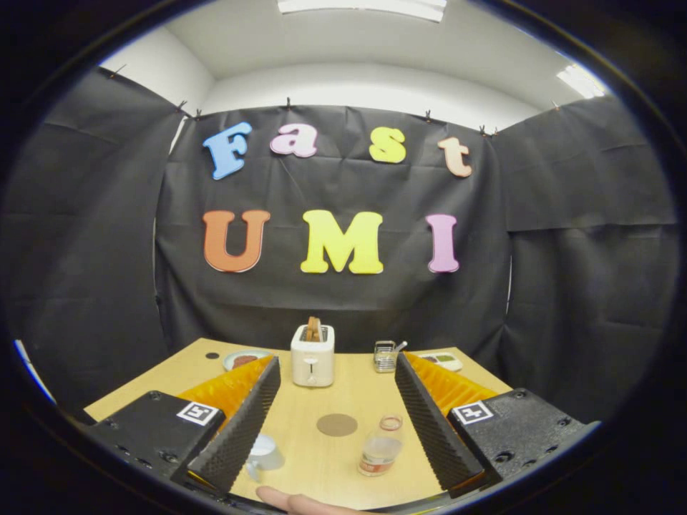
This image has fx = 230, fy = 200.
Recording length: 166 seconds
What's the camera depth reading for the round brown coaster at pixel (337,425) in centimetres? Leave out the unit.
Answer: 39.0
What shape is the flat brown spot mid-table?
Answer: It looks round, like a flat disc.
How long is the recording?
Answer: 166 seconds
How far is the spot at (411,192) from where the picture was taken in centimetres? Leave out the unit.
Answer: 105.2
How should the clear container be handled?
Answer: Grip it gently around its sides and keep it upright.
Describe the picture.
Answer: A two-jawed gripper faces a wooden table with a white toaster, a cup, a clear container and other items, in front of black fabric with colourful letters spelling "Fast UMI".
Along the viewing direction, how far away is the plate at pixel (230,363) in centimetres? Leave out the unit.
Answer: 63.6
